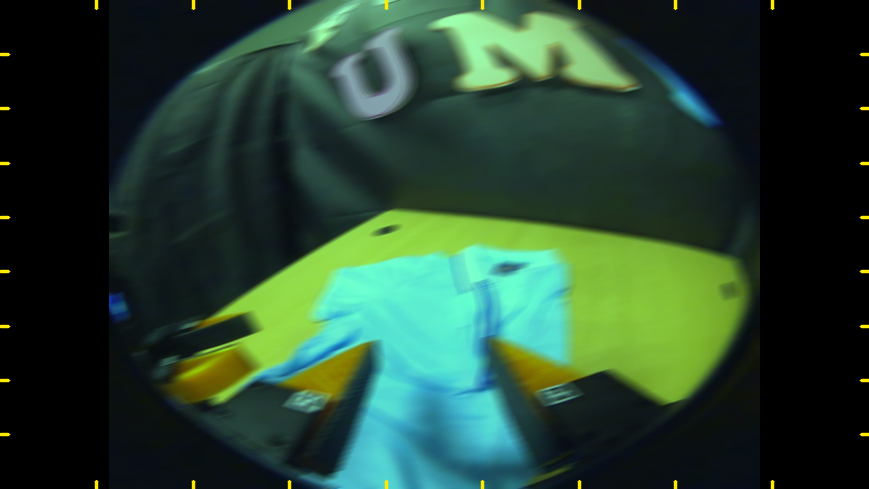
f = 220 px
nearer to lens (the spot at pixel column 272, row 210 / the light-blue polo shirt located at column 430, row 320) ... The light-blue polo shirt located at column 430, row 320.
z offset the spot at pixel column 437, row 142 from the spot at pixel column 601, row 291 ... 0.217 m.
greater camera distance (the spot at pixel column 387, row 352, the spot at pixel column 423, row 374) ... The spot at pixel column 387, row 352.
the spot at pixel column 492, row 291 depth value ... 0.281 m.
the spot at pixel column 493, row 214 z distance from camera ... 0.509 m.
